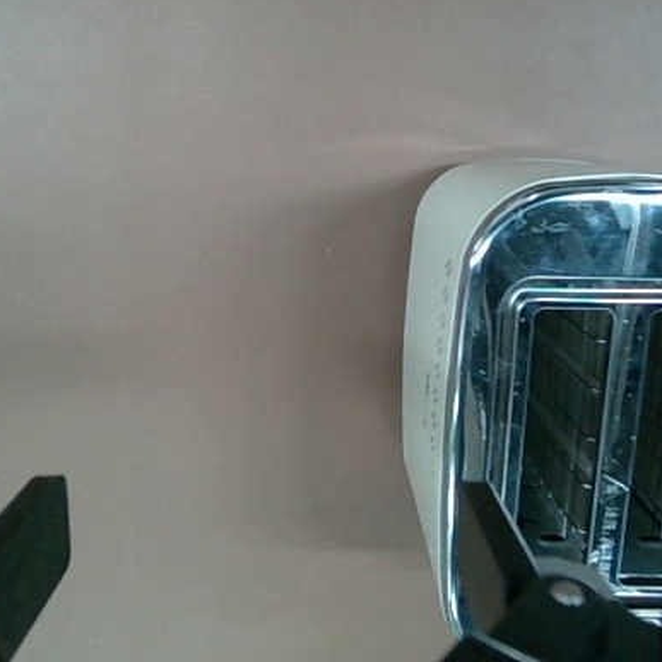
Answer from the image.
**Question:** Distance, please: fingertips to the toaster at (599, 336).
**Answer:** 20.2 cm

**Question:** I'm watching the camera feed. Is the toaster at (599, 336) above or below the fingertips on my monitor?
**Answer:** above

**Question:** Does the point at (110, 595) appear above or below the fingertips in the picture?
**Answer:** below

